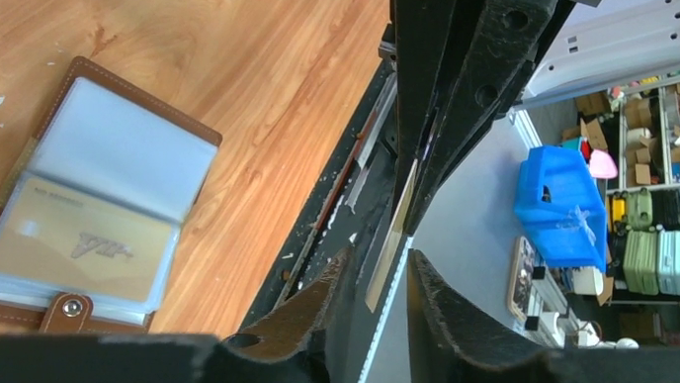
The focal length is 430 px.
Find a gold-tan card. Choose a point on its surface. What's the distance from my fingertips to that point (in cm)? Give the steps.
Where the fingertips would meet: at (380, 253), depth: about 14.9 cm
Gold-tan card: at (75, 242), depth: about 25.2 cm
Forward = object depth - fingertip depth = 25.2 - 14.9 = 10.3 cm
Right of the fingertips: about -18.3 cm
Down from the fingertips: about 0.6 cm
Total distance = sqrt(forward^2 + right^2 + down^2) = sqrt(10.3^2 + (-18.3)^2 + 0.6^2) = 21.0 cm
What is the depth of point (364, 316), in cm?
45.4
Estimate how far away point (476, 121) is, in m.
0.174
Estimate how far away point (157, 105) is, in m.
0.286
